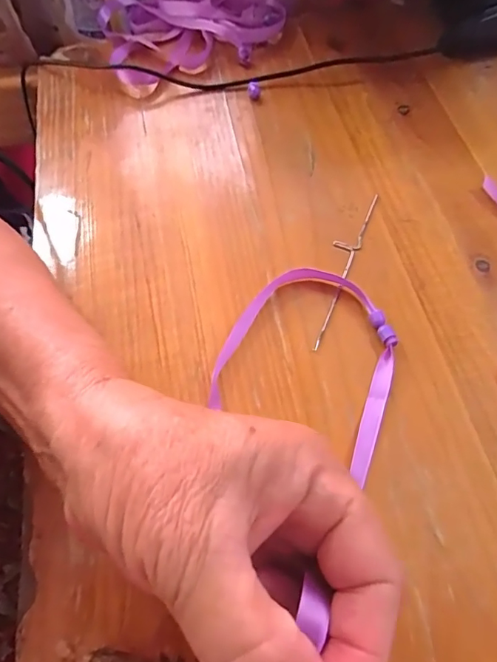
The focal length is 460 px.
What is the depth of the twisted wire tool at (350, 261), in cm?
28.4
